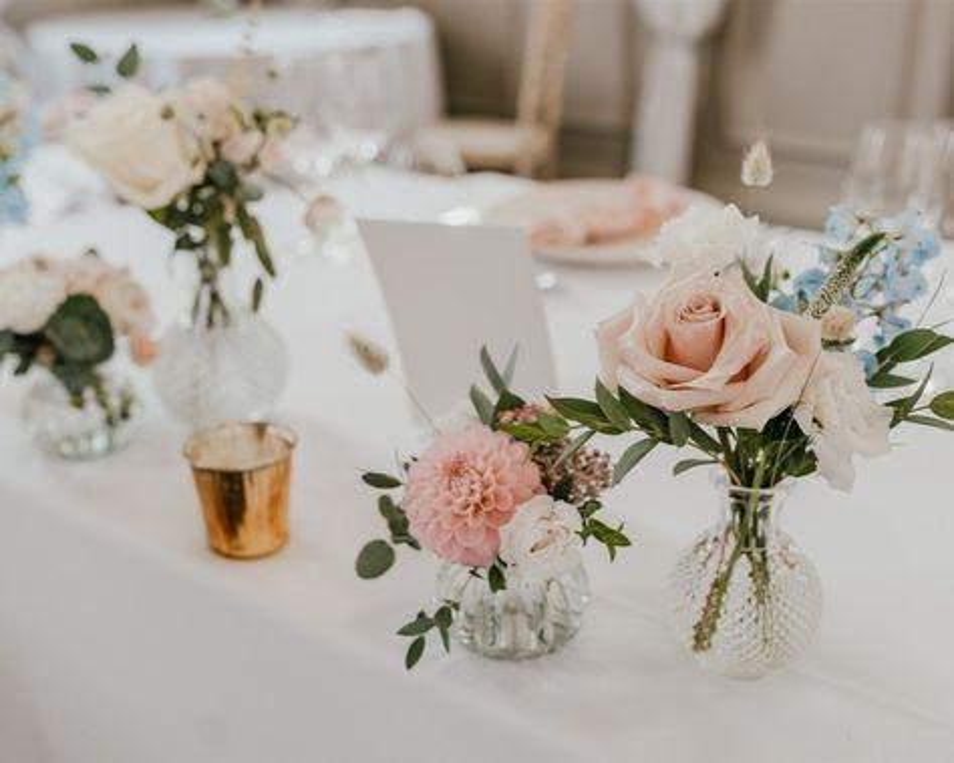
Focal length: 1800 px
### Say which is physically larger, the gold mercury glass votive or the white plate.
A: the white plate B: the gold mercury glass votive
A

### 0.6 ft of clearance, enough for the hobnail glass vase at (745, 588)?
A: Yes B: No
A

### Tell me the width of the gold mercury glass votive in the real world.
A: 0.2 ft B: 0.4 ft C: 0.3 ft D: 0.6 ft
A

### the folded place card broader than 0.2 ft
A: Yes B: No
A

